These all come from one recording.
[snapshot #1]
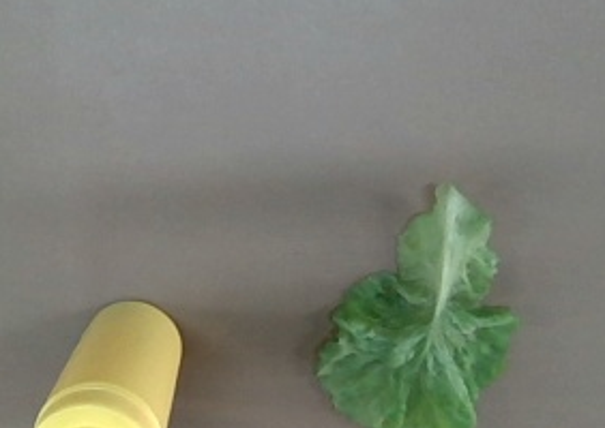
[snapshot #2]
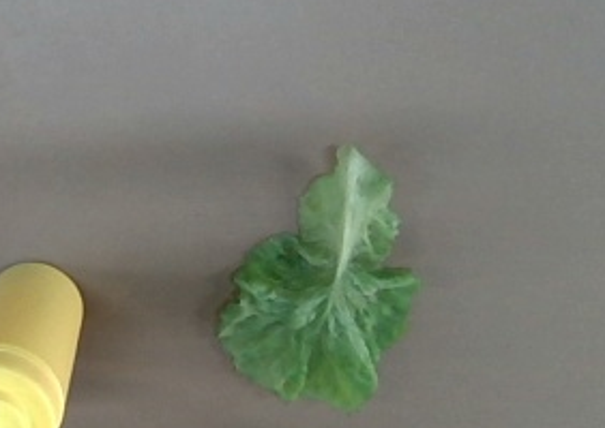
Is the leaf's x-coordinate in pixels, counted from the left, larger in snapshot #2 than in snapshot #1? no
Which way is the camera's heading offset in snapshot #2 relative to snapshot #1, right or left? right
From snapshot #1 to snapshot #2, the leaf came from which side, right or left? right
